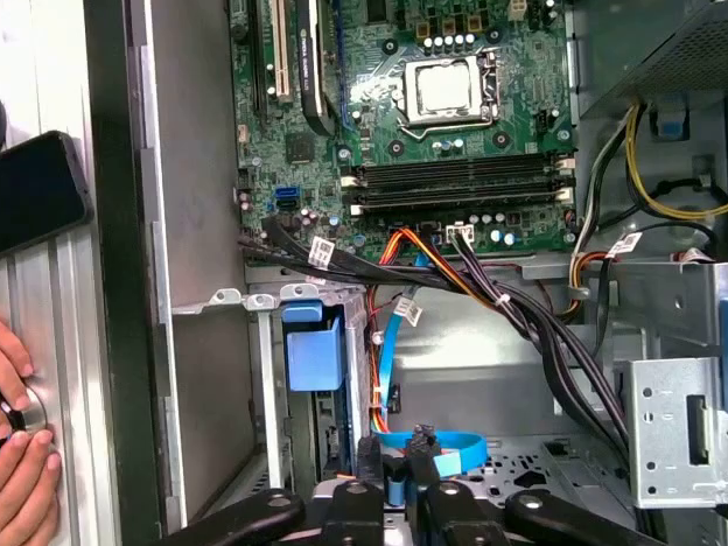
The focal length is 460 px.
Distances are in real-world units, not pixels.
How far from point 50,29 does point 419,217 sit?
1.142 feet

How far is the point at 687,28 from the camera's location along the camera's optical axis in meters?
0.206

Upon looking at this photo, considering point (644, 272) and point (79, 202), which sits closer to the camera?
point (644, 272)

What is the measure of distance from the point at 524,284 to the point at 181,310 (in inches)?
9.46

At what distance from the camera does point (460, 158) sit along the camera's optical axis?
1.091 ft

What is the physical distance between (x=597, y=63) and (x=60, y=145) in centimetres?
40.5

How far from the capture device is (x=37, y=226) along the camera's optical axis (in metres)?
0.374

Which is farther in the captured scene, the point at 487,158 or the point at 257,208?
the point at 257,208

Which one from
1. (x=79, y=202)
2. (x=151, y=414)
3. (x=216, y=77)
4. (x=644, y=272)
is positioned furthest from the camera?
(x=79, y=202)

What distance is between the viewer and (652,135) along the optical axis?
32.7 cm

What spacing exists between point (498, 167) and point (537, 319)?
0.377 feet

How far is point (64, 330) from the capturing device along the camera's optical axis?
387mm

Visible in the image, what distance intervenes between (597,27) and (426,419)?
11.64 inches

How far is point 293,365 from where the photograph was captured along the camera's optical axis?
0.670ft

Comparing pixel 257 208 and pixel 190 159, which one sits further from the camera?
pixel 257 208

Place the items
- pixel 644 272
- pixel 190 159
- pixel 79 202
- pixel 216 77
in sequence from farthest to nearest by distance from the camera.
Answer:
pixel 79 202, pixel 216 77, pixel 190 159, pixel 644 272

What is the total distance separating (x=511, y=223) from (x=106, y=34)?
0.257 m

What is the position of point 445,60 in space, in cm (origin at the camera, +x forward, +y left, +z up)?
(32.9, -5.8, 15.2)

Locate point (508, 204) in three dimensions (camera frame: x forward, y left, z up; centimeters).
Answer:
(32.7, -10.2, 4.8)

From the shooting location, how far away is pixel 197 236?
0.282 metres

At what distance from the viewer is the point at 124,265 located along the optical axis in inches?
7.65

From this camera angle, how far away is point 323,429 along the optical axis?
0.686 ft

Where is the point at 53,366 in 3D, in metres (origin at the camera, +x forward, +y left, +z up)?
(0.389, 0.265, -0.080)
